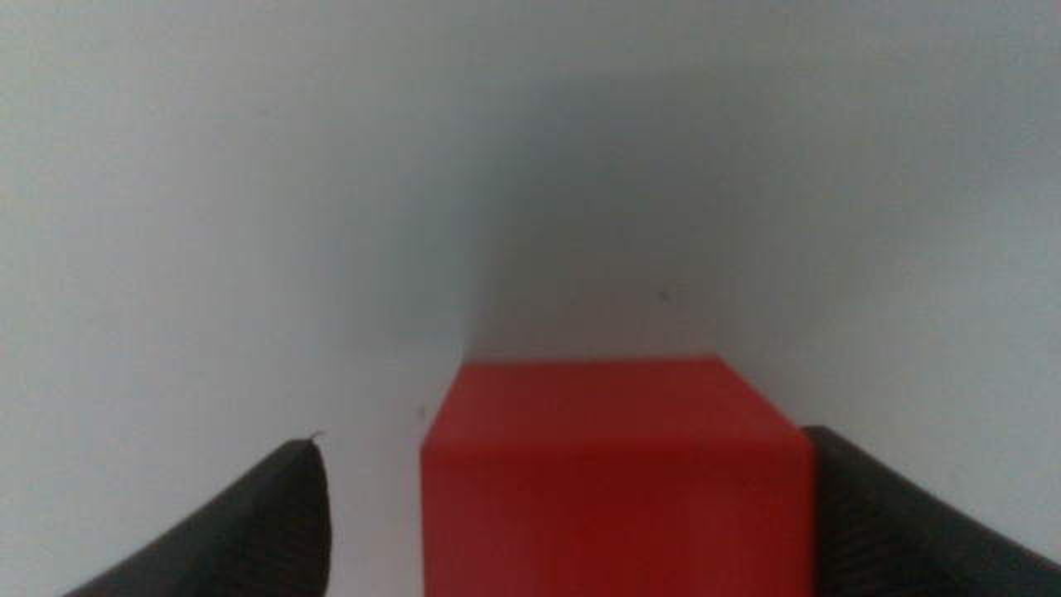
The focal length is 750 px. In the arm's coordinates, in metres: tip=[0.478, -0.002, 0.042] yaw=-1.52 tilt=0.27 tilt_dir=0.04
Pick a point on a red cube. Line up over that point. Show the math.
Red cube: at (612, 481)
Where the gripper would land: (562, 482)
Error right in the image ~ 0.006 m
Error up in the image ~ 0.006 m
Image right, in the arm's axes = (cos(yaw), sin(yaw)) = (cos(-1.52), sin(-1.52)) = (0.051, -0.999)
Image up, in the arm's axes = (-sin(yaw), cos(yaw)) = (0.999, 0.051)
Move = error right * image right + error up * image up = 0.006 * (0.051, -0.999) + 0.006 * (0.999, 0.051) = (0.006, -0.006) m
New position = tip + move = (0.478, -0.002) + (0.006, -0.006) = (0.484, -0.008) m
Length of the move = sqrt(0.006**2 + (-0.006)**2) = 0.008 m
Lined up to begin with (within 0.02 m)? 0.008 < 0.02, so yes
